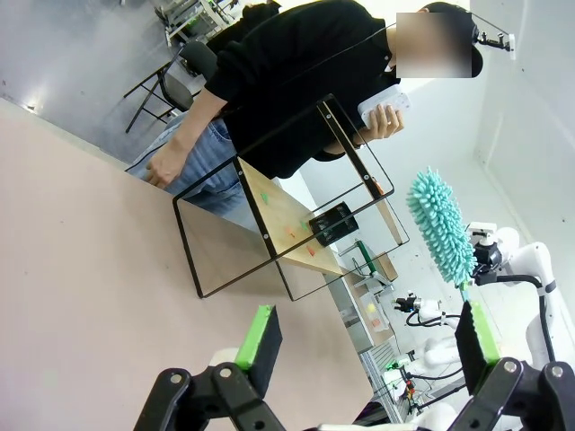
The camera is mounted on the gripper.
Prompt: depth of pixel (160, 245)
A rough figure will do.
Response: about 65 cm

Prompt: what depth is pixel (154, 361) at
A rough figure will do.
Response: about 44 cm

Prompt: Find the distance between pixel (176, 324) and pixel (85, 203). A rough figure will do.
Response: about 27 cm

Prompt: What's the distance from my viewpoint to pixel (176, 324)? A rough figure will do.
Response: about 55 cm

